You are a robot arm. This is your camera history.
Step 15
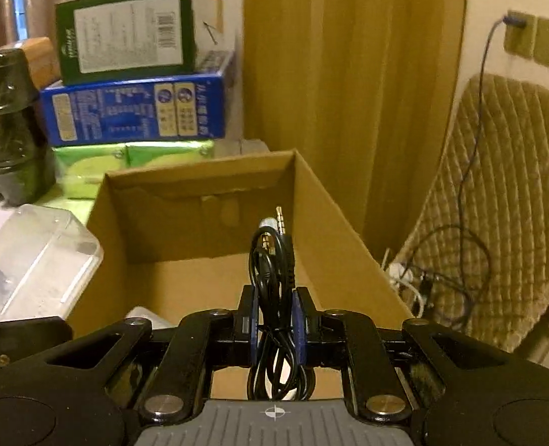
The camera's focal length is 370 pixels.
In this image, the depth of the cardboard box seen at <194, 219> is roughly forty-two centimetres.
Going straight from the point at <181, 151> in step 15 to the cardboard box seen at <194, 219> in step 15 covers fourteen centimetres.
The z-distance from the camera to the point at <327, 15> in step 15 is sixty-three centimetres.
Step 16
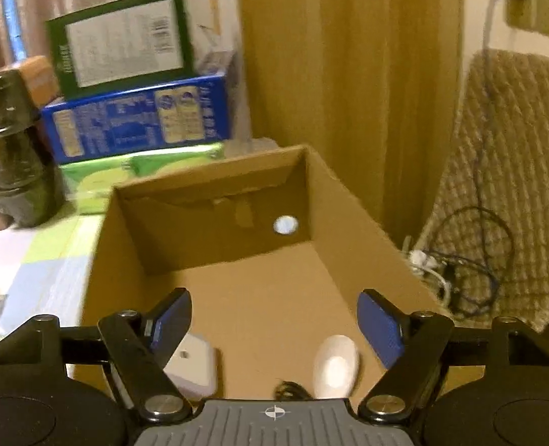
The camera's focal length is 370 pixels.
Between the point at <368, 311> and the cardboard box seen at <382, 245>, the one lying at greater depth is the cardboard box seen at <382, 245>.
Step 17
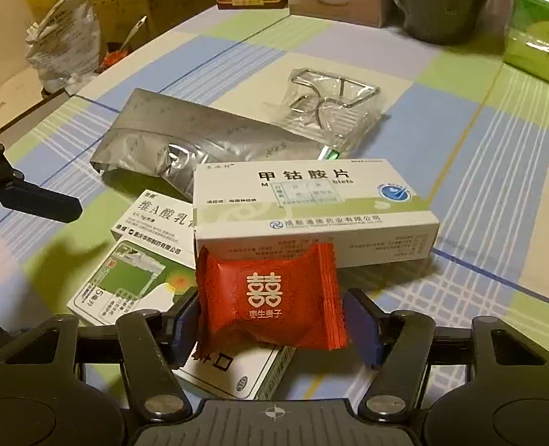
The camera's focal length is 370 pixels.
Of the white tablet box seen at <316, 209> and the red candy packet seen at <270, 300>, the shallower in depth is the red candy packet.
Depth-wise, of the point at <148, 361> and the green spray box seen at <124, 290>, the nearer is the point at <148, 361>.
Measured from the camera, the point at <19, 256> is twenty-four centimetres away.
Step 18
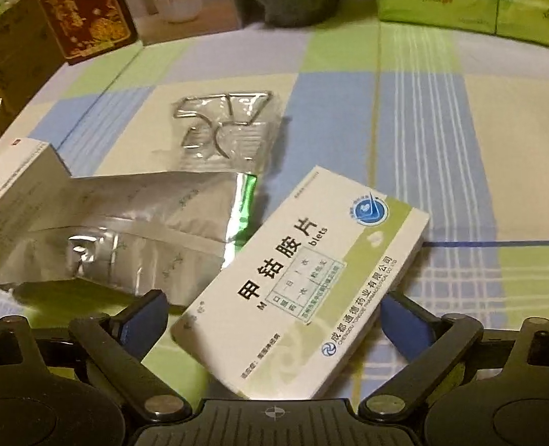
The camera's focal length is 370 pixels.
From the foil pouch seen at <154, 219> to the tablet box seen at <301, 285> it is ten centimetres.
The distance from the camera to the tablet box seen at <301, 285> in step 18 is fourteen centimetres.
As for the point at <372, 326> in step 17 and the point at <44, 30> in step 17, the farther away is the point at <44, 30> in step 17.
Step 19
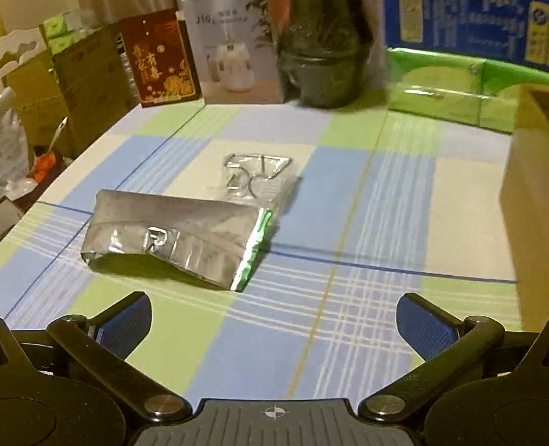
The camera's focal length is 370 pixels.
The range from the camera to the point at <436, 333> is ten centimetres.
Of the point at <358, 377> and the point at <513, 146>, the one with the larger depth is the point at <513, 146>.
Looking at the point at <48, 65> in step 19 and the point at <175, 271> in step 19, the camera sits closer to the point at <175, 271> in step 19.
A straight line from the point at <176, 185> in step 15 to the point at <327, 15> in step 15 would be forty-seven centimetres long.
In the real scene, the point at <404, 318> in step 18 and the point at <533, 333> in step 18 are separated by five centimetres, point to point.
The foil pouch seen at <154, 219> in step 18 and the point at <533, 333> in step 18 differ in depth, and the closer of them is the point at <533, 333> in step 18.
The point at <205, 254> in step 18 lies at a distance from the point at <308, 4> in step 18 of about twenty-nine centimetres.
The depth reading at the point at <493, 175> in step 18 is twenty-one centimetres.
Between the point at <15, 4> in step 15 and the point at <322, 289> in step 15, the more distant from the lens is the point at <15, 4> in step 15.
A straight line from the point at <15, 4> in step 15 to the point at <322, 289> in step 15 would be one hundred fifty-five centimetres long.
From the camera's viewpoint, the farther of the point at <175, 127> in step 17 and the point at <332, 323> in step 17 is the point at <175, 127> in step 17.
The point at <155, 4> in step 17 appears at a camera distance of ninety-five centimetres.
